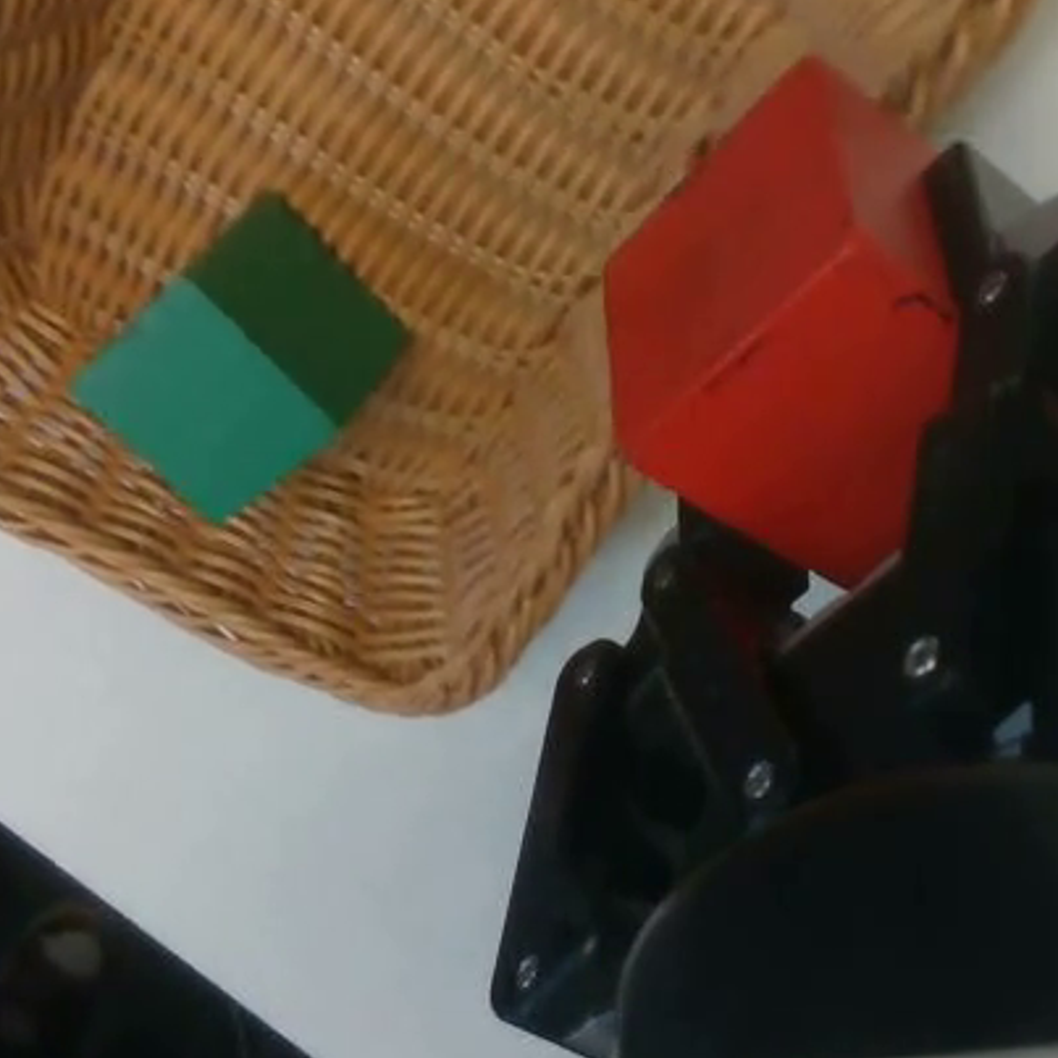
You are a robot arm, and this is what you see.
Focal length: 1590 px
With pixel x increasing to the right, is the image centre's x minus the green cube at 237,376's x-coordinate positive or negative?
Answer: Positive
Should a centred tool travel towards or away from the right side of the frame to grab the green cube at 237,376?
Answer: Away from
